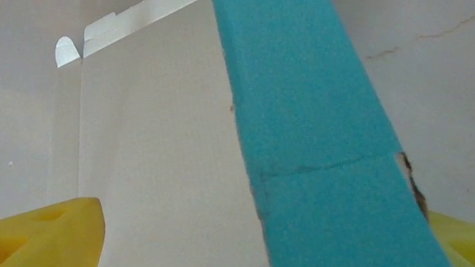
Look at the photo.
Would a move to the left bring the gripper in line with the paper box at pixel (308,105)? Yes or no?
no
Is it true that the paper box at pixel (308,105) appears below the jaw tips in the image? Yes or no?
no
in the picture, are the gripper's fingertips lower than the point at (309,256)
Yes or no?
no
